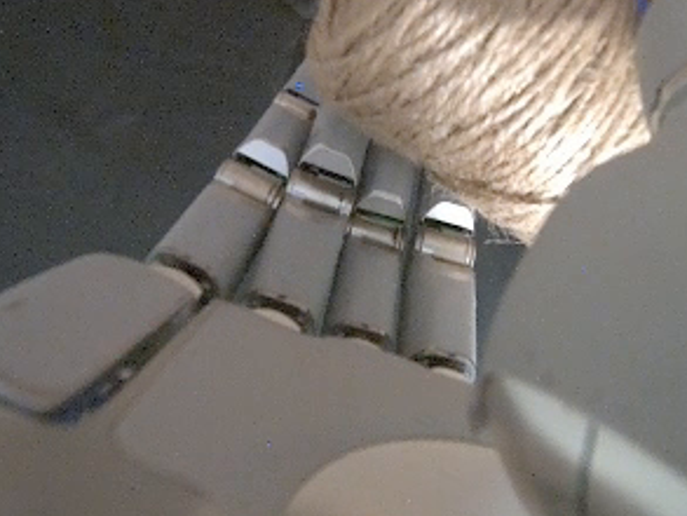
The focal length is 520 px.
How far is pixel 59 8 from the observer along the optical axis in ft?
1.48

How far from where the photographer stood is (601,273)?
0.178 feet

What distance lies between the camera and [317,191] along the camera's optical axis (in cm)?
11.9

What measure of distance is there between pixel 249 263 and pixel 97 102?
0.41 meters

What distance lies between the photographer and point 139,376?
0.220 feet

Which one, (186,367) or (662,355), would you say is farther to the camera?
(186,367)

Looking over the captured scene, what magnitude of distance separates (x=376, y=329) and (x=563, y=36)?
2.54 inches

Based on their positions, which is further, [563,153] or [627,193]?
[563,153]

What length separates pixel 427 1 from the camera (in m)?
0.10

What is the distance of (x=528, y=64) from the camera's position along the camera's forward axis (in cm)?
9.7

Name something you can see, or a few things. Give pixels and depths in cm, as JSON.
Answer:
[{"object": "spool", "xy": [479, 1], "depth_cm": 9.4}]

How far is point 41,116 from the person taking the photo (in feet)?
1.49

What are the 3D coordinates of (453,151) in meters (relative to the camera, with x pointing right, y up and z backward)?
(0.025, 0.022, -0.112)

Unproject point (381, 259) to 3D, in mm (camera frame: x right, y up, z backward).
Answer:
(9, 0, -115)

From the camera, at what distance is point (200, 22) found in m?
0.44

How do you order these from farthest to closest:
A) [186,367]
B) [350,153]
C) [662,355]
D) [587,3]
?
[350,153], [587,3], [186,367], [662,355]

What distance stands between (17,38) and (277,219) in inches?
18.00

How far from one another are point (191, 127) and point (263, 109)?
6.2 centimetres
